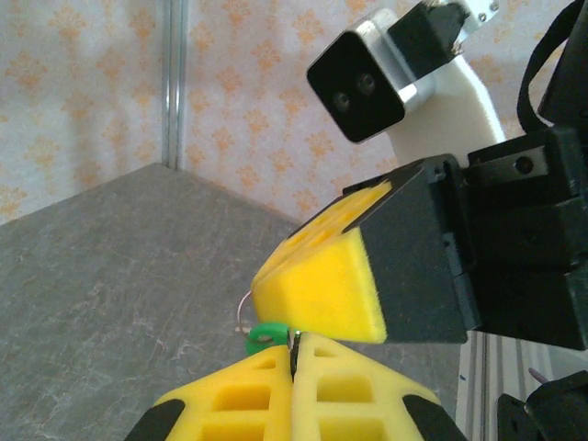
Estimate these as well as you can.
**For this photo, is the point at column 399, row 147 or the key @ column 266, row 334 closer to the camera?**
key @ column 266, row 334

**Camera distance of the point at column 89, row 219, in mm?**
614

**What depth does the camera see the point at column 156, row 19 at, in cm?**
67.2

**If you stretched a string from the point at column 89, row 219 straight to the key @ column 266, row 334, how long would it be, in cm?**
60.3

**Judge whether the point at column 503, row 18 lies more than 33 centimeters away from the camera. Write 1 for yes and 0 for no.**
1

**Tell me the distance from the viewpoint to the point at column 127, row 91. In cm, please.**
67.8

